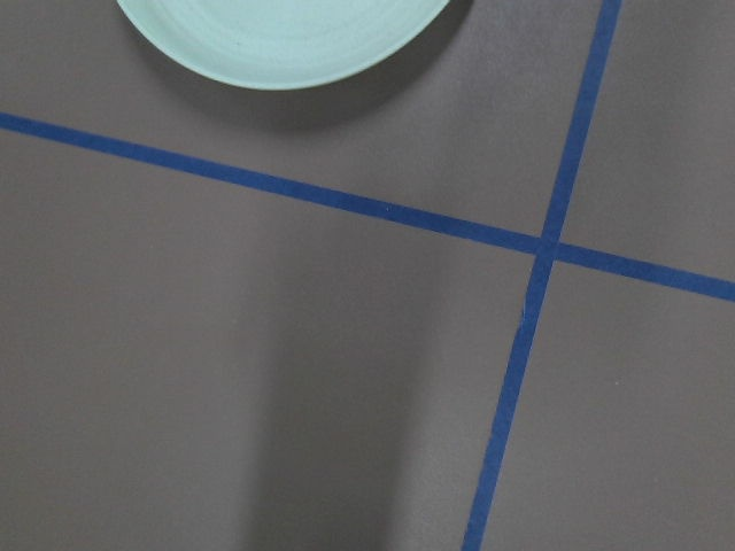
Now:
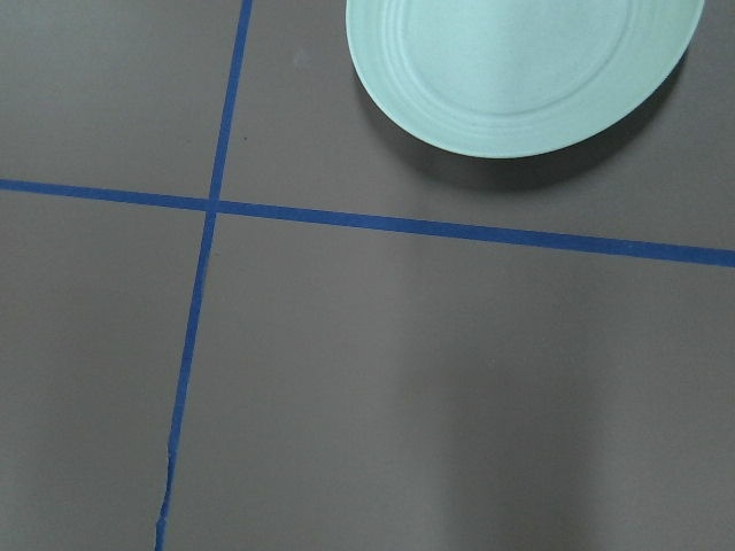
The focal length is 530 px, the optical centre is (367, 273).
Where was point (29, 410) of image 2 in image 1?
out of view
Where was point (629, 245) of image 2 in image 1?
[388, 206]
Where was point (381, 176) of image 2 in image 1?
[134, 91]
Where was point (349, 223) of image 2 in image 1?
[93, 143]
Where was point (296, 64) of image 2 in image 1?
out of view
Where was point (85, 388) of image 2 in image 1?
out of view
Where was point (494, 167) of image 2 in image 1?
[259, 98]
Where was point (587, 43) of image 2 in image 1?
out of view
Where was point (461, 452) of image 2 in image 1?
[191, 415]
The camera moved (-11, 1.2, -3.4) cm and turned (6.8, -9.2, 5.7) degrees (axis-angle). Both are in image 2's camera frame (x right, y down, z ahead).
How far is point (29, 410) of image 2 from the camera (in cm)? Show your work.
Same point in image 1: out of view, so can't triangulate
Depth ≈ 48.2 cm
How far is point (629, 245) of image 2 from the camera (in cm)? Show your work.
Same point in image 1: (388, 206)
Lens distortion: small
Corrected for the turn = (388, 206) rotated by (-6.8, 9.2, -5.7) degrees = (470, 263)
Parallax in x = 470 - 629 = -159 px
Pixels from centre = 470 - 367 = 103 px
Depth = (focal length × move right - pixels from centre × move ahead) / parallax = (530 × (-11) - 103 × (-3.4)) / (-159) = (-5830 - (-350.2)) / (-159) = -5479.8 / (-159) = 34.5 cm
